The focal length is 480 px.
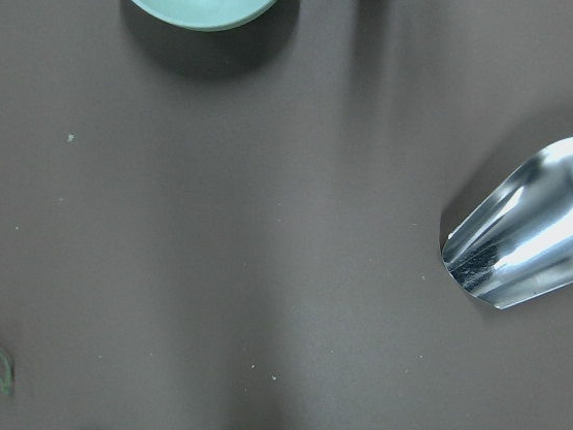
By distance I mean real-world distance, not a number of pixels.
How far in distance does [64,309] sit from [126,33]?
0.224m

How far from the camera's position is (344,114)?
0.366m

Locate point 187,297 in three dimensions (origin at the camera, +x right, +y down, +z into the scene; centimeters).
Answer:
(-7.9, 6.6, 38.4)

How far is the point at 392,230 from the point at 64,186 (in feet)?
0.855

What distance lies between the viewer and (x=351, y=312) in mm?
378

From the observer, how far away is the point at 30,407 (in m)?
0.397

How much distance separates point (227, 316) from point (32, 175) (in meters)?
0.189

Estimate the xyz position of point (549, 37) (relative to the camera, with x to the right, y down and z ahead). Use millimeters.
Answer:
(200, -134, 354)

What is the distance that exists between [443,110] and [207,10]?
0.193m

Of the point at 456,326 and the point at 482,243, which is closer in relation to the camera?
the point at 482,243

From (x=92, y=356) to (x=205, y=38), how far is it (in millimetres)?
268

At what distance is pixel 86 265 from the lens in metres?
0.386

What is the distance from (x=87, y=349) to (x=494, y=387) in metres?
0.330

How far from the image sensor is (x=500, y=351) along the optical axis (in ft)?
1.231

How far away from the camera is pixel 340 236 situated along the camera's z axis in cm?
37.4

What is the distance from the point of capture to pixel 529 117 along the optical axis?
36.0 cm

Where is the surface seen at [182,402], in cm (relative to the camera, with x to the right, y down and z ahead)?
(-8.4, 15.3, 39.1)

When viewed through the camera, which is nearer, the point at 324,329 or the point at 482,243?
the point at 482,243

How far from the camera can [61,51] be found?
373 millimetres

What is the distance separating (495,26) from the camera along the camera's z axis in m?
0.355
